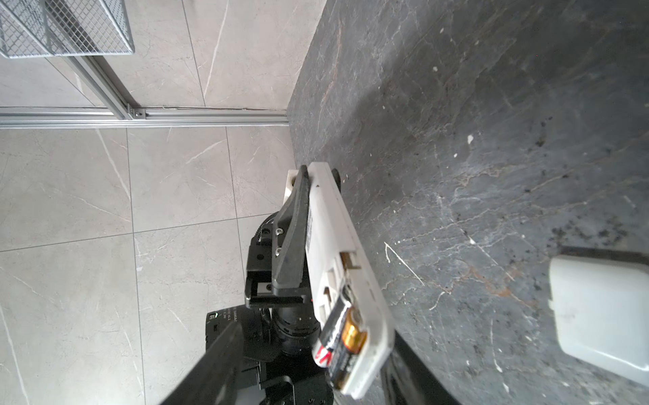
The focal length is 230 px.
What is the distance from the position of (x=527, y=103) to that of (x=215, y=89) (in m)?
0.618

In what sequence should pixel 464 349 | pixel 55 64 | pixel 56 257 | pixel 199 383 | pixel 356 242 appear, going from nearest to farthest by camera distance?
1. pixel 199 383
2. pixel 356 242
3. pixel 464 349
4. pixel 55 64
5. pixel 56 257

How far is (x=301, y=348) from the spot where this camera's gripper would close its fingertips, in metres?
0.161

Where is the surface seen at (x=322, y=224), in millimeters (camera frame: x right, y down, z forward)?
(6, 11, 118)

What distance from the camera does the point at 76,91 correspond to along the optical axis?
50.5cm

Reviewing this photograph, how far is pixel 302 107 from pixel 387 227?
0.366 m

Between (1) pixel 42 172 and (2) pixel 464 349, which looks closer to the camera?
(2) pixel 464 349

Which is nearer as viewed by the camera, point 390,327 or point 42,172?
point 390,327

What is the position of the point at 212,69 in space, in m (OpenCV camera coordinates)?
(-0.223, -0.285, 0.515)

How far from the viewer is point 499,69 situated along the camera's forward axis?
15.6cm

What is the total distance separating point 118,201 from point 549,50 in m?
0.772

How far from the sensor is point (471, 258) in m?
0.190

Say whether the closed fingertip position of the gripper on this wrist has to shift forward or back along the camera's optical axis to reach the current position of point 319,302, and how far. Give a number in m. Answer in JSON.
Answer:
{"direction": "forward", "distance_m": 0.022}

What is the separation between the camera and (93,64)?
430mm

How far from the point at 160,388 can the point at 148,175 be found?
1.624 ft

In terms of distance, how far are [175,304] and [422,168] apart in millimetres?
637

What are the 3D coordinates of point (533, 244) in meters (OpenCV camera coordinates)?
(0.148, 0.026, 0.150)

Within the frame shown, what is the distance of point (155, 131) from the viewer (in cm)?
62.7

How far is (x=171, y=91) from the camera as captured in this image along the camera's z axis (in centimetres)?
56.2

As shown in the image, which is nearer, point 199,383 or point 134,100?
point 199,383

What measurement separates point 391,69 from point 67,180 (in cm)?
75.0

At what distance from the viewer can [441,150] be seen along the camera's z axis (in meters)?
0.205

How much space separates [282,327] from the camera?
212 mm

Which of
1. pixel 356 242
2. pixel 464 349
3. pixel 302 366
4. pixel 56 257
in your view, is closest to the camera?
pixel 356 242

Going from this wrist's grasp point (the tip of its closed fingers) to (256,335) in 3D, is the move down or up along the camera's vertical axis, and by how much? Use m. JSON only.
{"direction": "down", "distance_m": 0.071}

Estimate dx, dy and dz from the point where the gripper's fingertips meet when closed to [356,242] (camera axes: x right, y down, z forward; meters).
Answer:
(0.021, -0.034, 0.007)

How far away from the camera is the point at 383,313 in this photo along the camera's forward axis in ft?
0.252
